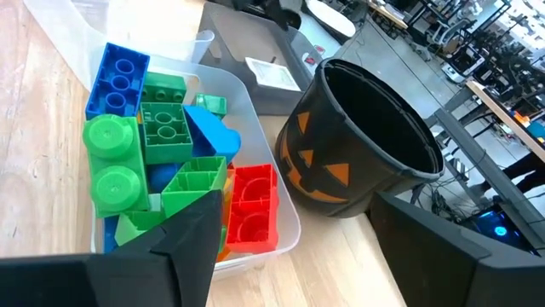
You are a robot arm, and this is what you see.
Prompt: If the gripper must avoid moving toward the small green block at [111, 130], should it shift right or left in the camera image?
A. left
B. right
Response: B

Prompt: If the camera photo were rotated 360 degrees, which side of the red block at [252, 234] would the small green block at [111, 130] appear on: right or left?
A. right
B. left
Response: B

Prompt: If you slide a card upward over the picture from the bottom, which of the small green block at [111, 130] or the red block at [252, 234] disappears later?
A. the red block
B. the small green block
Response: B

